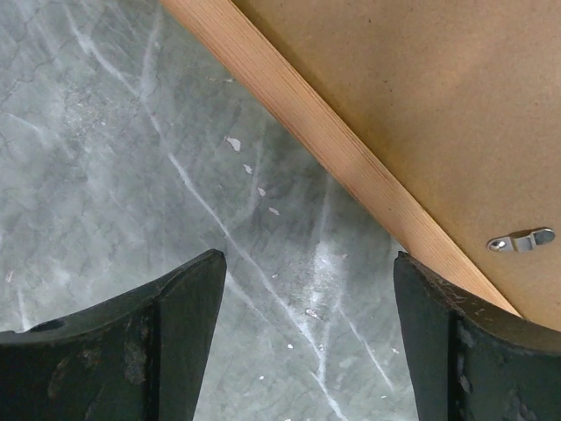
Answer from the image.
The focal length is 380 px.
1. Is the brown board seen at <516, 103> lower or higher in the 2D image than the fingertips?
higher
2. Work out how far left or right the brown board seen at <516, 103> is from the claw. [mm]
right: 75 mm
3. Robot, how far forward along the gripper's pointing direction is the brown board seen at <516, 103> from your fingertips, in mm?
~36 mm
